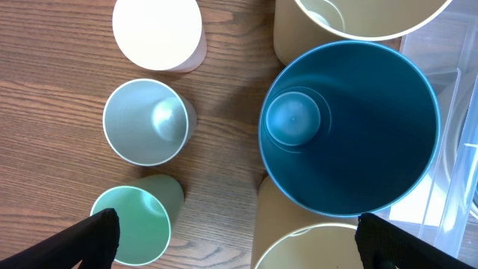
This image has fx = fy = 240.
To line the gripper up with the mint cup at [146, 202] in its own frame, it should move 11.7 centimeters left and 13.7 centimeters down.
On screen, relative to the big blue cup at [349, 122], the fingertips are lower.
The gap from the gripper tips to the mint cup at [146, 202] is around 24.4 centimeters.
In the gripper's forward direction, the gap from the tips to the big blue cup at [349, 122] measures 12.8 centimeters.
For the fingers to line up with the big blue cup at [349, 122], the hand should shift 9.8 centimeters right.
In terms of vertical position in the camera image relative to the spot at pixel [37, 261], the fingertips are further up.
